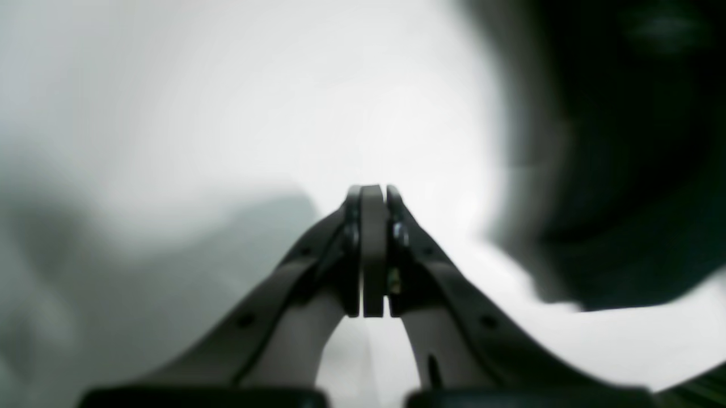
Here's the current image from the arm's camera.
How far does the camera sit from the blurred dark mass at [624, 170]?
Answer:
Its depth is about 17.2 centimeters.
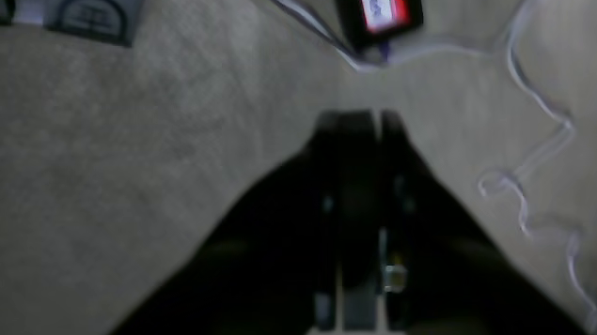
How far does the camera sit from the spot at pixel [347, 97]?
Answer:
Its depth is about 77.4 centimeters.
